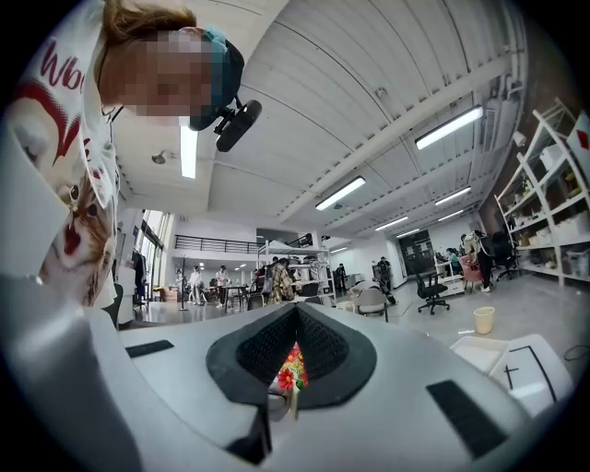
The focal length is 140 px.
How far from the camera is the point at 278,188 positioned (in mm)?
2879

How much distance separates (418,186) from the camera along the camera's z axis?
2722 millimetres

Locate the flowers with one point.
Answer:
(287, 373)

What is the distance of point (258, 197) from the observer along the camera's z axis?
122.81 inches

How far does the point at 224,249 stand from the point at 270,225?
2.457 metres

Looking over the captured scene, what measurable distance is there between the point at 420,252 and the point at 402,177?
333.8 cm

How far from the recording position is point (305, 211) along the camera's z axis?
155.98 inches

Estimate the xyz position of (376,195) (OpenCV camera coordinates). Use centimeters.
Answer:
(216.7, -107.6, 344.4)

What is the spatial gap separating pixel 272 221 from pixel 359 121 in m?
3.248

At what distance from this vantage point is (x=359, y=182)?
2257 millimetres

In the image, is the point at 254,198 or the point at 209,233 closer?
the point at 254,198

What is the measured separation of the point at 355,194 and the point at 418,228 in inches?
131.73

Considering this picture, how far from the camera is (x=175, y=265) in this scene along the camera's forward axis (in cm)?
512.2

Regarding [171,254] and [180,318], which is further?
[171,254]

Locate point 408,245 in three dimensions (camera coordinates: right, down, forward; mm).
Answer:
(4319, 411, 4554)

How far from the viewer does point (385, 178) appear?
273.8cm

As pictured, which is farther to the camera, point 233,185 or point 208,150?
point 233,185

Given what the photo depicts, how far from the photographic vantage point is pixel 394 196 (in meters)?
3.236
